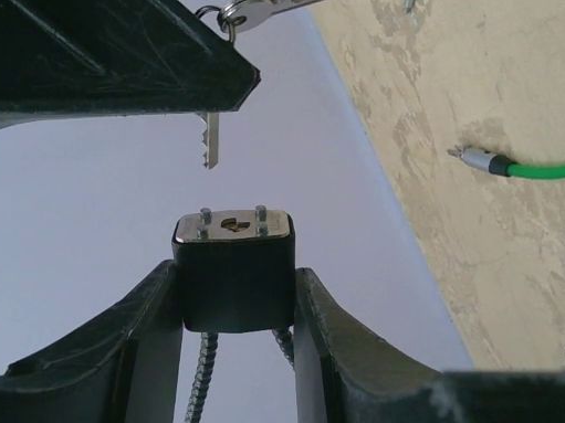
Which of the spot at x=427, y=361 and the spot at x=17, y=10 is the camera farther from?
Answer:
Probably the spot at x=427, y=361.
Is the distance from the camera to the spot at x=180, y=80 greater than the distance to the spot at x=500, y=367? (Y/N)
Answer:
N
Checking: how far is the spot at x=470, y=277 from my camera right now?
Answer:
I'd say 671 mm.
